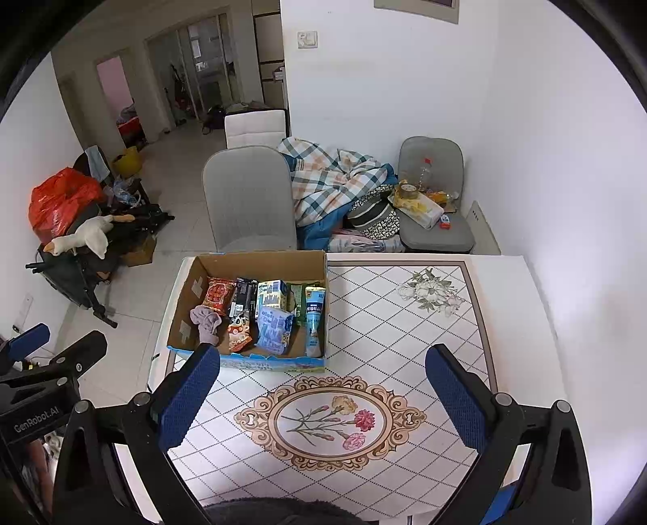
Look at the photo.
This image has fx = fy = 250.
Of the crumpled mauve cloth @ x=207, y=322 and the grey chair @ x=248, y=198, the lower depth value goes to the crumpled mauve cloth.
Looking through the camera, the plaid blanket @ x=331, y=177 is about 112.7 cm away.
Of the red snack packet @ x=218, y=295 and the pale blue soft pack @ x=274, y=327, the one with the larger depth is the red snack packet.
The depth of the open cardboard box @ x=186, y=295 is 52.7 cm.
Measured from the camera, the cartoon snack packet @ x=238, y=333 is 51.7 cm away.
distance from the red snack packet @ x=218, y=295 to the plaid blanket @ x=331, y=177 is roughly 80.7 cm
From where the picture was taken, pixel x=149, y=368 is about 117.8 cm away.
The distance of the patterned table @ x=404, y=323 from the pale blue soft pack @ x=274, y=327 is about 30.3 cm.
